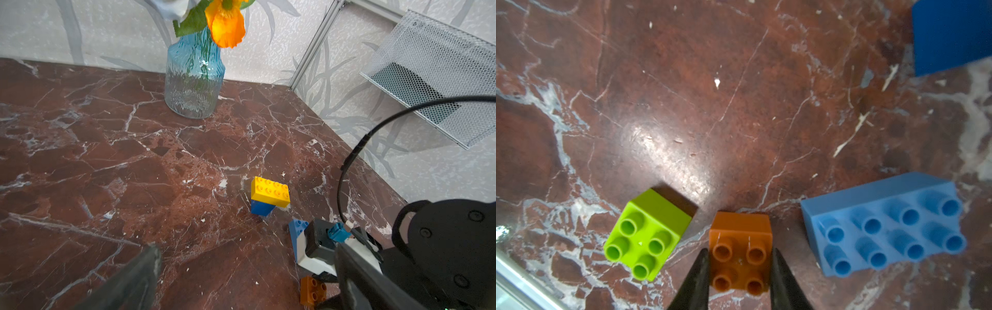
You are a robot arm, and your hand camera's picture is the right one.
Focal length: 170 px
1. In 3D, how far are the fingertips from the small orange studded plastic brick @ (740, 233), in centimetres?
1.7
